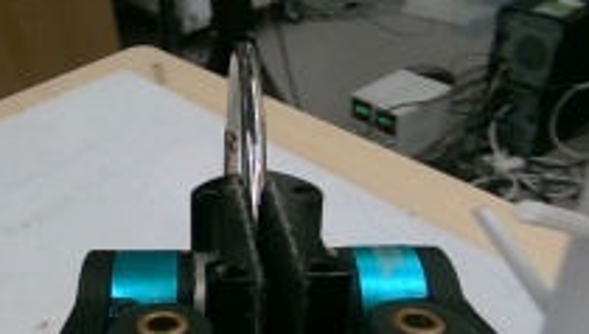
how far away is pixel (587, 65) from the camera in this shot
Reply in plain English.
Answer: Pixel (587, 65) has a depth from the camera of 162.4 cm.
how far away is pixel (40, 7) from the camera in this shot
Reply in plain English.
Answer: Pixel (40, 7) has a depth from the camera of 184.5 cm.
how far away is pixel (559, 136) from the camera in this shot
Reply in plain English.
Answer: Pixel (559, 136) has a depth from the camera of 172.3 cm.
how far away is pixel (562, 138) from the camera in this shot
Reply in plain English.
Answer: Pixel (562, 138) has a depth from the camera of 173.6 cm.
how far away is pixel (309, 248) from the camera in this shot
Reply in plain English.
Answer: Pixel (309, 248) has a depth from the camera of 8.6 cm.
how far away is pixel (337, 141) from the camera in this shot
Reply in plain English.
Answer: Pixel (337, 141) has a depth from the camera of 57.3 cm.
